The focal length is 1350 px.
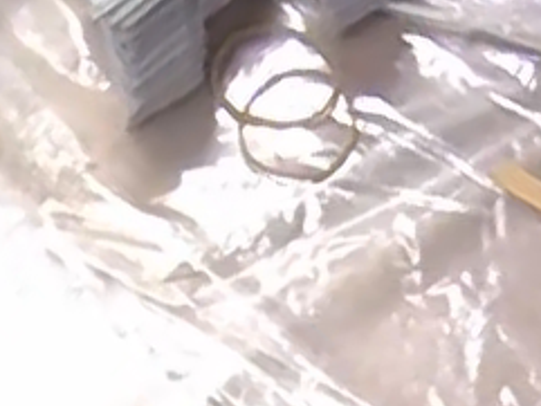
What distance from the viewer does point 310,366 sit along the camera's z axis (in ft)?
1.45

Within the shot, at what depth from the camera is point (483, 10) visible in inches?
20.54

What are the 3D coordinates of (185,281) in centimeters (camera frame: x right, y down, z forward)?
(-2.8, 2.6, 46.0)

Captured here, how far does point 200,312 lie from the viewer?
455 millimetres

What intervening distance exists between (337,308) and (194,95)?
4.18 inches

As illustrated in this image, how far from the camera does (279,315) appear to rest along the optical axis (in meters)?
0.45

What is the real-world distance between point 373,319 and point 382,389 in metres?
0.03

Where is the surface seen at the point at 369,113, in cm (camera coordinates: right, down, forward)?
(3.7, -3.3, 50.0)

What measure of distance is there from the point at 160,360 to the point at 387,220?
3.64 inches

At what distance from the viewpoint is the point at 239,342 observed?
44.8cm

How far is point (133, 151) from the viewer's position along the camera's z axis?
0.50 metres

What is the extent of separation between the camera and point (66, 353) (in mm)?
453

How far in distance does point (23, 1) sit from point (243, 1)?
85mm

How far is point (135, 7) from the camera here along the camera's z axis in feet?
1.51

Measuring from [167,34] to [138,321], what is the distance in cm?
10.0

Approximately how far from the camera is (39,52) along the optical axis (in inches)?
20.35

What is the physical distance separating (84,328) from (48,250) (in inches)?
1.32

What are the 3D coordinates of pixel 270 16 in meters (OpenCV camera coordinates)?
(0.000, -0.073, 0.534)
